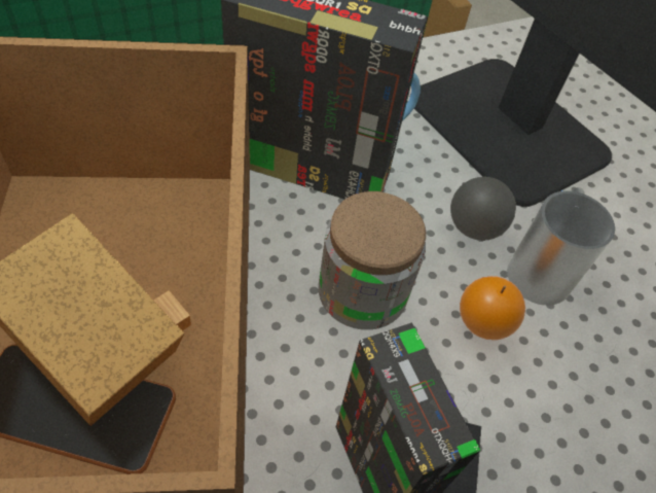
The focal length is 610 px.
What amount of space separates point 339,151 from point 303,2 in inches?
5.89

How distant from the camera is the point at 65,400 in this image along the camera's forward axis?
0.51 m

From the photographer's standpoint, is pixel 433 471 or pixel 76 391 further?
pixel 76 391

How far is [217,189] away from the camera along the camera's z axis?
666 millimetres

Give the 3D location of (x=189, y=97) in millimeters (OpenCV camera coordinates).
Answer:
(-131, -141, 581)

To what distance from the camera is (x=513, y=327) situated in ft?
1.83

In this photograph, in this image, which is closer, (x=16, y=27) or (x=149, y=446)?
(x=149, y=446)

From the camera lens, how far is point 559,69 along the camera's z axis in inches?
26.44

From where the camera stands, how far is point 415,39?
0.52 metres

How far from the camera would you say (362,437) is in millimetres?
452

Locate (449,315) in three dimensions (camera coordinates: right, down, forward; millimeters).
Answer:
(119, 67, 602)

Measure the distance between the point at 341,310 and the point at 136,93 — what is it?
0.913ft

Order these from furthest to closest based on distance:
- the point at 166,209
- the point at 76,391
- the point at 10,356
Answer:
the point at 166,209, the point at 10,356, the point at 76,391

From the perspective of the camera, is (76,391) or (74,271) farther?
(74,271)

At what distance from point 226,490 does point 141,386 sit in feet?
0.71

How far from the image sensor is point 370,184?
0.65m

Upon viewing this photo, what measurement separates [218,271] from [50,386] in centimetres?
18.0

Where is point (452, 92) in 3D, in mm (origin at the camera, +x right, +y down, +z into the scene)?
(160, -197, 786)

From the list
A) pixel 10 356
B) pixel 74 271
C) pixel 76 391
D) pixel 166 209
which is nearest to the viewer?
pixel 76 391

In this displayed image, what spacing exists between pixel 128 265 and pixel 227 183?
142 mm

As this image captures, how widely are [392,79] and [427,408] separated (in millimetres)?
292

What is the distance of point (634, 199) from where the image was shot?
2.351 ft

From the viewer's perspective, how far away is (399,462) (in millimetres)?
384
